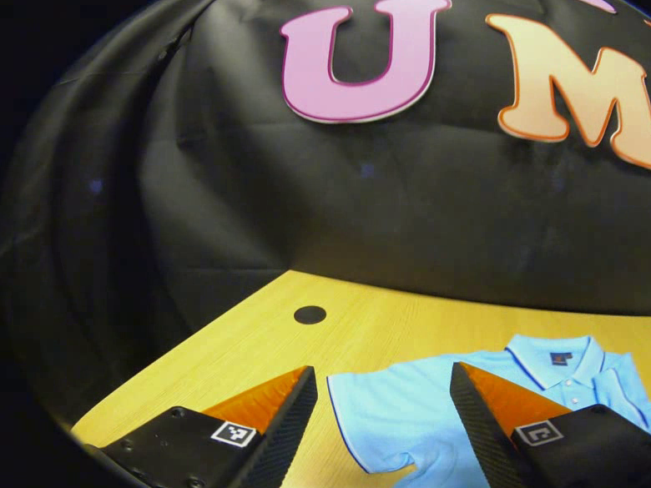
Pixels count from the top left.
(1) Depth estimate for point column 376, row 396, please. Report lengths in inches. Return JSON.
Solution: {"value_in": 8.9}
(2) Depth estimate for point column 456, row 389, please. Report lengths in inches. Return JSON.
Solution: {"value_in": 4.5}
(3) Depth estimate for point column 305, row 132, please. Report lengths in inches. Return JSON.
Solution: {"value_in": 15.9}
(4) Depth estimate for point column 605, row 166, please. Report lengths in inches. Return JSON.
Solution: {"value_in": 8.2}
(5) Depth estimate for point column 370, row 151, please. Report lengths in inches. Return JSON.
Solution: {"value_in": 14.6}
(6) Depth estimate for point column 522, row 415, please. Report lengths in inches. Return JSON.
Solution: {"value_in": 2.4}
